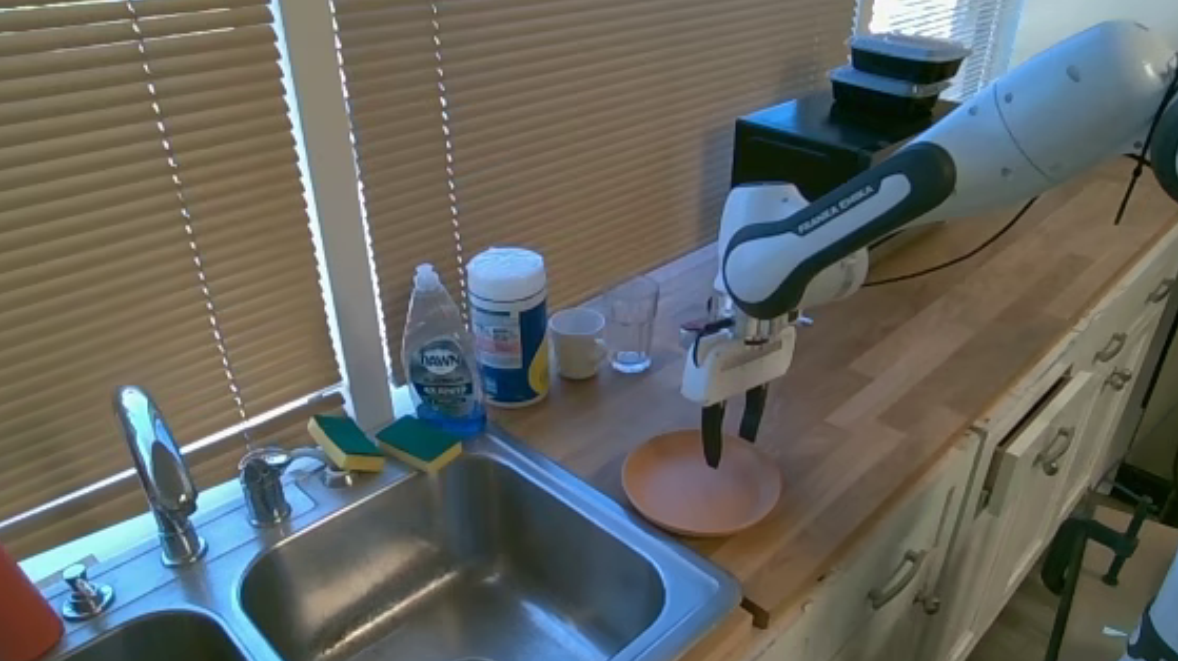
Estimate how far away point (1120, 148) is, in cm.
69.7
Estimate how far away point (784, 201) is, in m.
0.94
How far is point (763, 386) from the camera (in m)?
1.08
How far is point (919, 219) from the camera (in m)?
0.77
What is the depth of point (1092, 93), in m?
0.67
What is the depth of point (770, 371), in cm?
107.2
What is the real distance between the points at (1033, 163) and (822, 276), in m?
0.22
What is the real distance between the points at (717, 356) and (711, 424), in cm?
10.2
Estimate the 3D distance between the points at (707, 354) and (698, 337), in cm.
2.2
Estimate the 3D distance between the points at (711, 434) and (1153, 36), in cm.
58.8
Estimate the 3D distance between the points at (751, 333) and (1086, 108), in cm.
41.5
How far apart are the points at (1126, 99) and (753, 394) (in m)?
0.54
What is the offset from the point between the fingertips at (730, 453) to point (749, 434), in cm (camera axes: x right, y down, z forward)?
2.8, -2.3, 1.8
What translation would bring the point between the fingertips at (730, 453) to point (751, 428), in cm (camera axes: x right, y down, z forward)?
3.0, -3.1, 1.4
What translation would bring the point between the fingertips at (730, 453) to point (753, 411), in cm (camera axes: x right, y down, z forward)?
3.1, -5.4, 0.7
